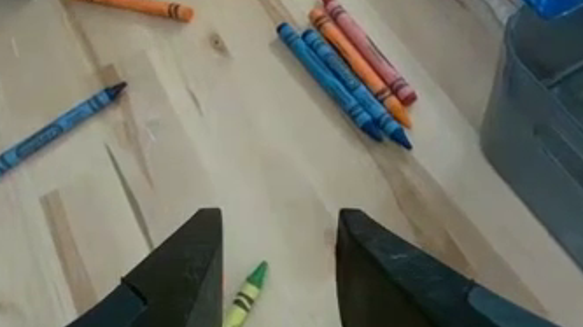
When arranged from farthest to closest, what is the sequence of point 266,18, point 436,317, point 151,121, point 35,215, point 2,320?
point 266,18 > point 151,121 > point 35,215 > point 2,320 > point 436,317

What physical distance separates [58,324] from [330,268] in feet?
0.43

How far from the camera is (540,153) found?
244 mm

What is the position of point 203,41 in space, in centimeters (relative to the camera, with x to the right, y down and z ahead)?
(-5.3, -7.3, 33.5)

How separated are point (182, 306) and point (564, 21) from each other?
0.32m

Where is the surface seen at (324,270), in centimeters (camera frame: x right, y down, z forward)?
(1.5, 5.0, 27.2)

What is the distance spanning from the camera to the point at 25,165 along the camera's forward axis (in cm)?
30.3

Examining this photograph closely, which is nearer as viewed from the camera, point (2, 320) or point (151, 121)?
point (2, 320)

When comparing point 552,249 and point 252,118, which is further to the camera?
point 252,118

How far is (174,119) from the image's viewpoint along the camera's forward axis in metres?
0.31

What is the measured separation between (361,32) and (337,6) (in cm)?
2.4

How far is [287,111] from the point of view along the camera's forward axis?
31.1cm

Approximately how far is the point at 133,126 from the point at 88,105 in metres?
0.03

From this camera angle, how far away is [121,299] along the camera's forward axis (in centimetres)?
6.9

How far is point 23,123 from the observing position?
0.32m

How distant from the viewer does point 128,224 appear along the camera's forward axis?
0.935 feet

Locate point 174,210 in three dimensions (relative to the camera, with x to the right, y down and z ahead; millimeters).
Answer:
(-60, 24, 288)

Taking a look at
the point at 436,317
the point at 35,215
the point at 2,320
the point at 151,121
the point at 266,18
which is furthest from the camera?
the point at 266,18

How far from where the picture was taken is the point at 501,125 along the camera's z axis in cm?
26.2

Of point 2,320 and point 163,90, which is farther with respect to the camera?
point 163,90

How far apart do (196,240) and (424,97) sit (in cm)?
24.3

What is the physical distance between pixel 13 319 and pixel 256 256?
0.12m

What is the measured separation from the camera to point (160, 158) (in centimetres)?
30.2
